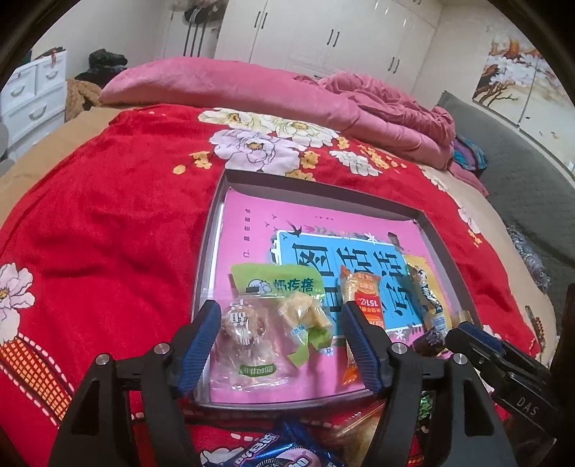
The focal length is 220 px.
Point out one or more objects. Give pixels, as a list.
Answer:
- clear snack bag [244,341]

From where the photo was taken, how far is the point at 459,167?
1010mm

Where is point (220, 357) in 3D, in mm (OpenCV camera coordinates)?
(-38, 68, 121)

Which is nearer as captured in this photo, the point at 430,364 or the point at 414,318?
the point at 430,364

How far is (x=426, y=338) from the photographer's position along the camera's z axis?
0.527 ft

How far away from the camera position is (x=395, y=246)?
0.272m

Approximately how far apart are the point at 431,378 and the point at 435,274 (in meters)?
0.255

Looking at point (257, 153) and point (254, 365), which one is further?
point (257, 153)

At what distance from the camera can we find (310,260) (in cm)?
22.0

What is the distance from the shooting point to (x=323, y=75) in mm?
1941

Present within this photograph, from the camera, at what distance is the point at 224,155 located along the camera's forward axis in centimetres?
29.7

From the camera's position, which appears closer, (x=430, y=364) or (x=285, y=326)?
(x=430, y=364)

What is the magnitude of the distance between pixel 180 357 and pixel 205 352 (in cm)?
1.9

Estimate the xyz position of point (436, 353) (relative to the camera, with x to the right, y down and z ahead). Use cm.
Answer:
(14.2, 9.9, 15.2)

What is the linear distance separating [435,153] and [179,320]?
105.8cm

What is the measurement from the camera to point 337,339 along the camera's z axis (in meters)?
0.169

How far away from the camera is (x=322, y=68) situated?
73.72 inches

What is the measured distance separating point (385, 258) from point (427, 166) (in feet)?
2.620
